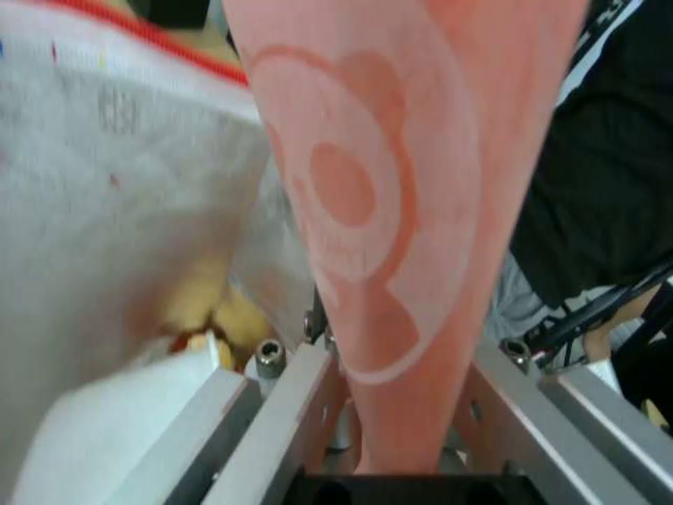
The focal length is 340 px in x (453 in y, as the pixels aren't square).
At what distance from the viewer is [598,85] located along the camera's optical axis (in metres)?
0.60

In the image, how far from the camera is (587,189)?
1.947ft

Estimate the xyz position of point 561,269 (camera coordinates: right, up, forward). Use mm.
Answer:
(416, -25, 623)

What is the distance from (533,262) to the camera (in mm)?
650

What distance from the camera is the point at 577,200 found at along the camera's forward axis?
1.975 ft

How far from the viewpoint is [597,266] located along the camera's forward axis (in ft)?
1.98

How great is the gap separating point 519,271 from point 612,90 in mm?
278

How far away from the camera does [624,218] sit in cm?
56.8

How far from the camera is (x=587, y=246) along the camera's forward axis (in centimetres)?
59.9

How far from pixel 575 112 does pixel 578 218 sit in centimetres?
15.5

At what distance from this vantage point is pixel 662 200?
538 millimetres

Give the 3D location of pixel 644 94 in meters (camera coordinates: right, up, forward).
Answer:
(0.496, 0.190, 0.542)

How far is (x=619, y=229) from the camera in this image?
57.4 cm

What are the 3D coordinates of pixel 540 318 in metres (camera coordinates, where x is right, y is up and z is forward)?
(0.416, -0.102, 0.690)
